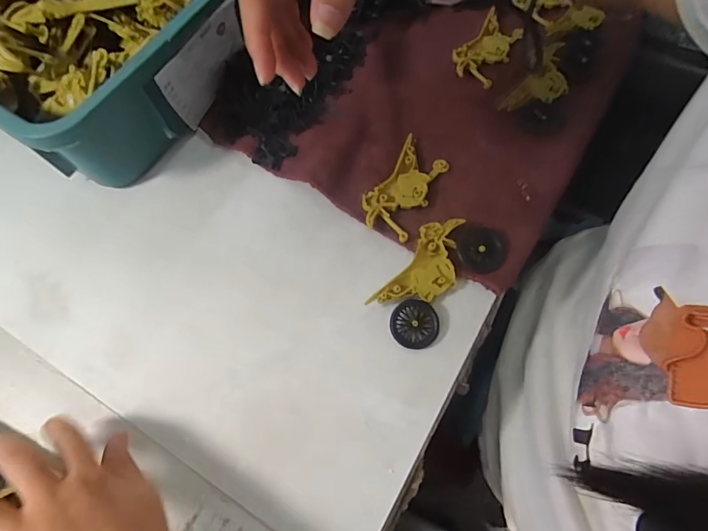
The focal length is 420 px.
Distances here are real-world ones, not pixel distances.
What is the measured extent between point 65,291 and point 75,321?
3.2 centimetres

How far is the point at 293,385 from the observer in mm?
329

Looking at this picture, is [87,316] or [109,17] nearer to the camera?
[87,316]

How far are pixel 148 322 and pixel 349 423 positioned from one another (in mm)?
192

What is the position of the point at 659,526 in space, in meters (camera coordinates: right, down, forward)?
(0.127, 0.108, 0.175)

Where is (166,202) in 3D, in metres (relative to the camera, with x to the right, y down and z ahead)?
(-0.181, -0.060, 0.407)

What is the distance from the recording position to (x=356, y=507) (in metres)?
0.295

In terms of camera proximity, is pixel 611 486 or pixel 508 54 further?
pixel 508 54

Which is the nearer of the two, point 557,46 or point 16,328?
point 16,328

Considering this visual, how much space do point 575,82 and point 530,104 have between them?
0.053 metres

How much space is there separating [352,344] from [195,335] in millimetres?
133

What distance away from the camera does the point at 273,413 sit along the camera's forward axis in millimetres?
319

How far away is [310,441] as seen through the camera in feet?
1.012

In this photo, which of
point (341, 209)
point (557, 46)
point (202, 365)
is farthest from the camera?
point (557, 46)

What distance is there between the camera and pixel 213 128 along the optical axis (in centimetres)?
42.2

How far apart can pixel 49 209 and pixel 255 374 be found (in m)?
0.260

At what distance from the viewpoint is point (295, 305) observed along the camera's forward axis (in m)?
0.359

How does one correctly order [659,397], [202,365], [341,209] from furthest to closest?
[341,209]
[202,365]
[659,397]

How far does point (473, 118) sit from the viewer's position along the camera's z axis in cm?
41.3

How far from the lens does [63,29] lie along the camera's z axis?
40.0 centimetres

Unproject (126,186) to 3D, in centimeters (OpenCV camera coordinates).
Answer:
(-22.1, -7.7, 41.2)

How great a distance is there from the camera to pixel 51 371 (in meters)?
0.345

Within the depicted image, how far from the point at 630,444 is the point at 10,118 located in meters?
0.457
